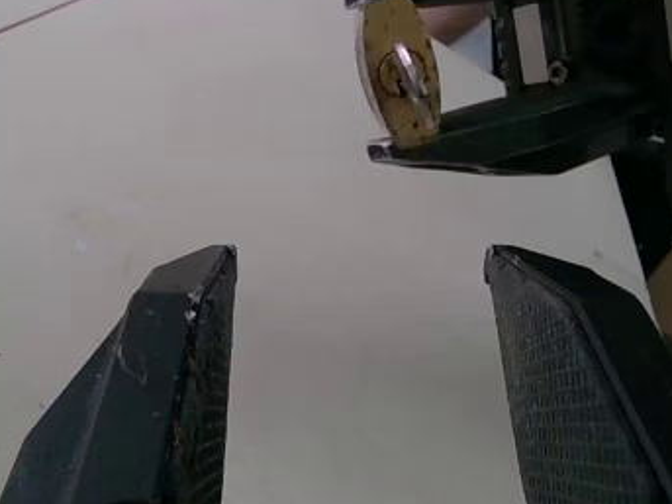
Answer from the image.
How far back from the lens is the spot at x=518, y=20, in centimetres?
19.0 cm.
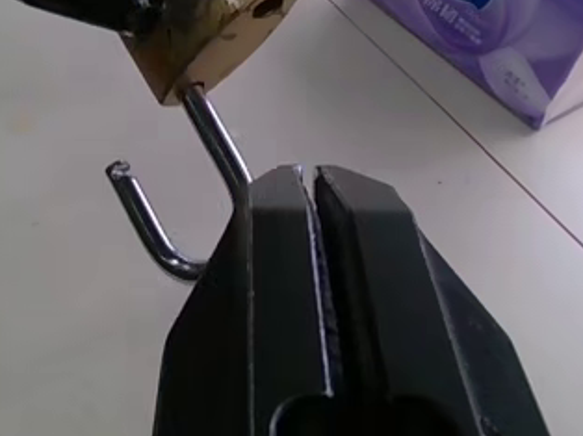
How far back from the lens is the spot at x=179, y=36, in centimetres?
11.1 cm.
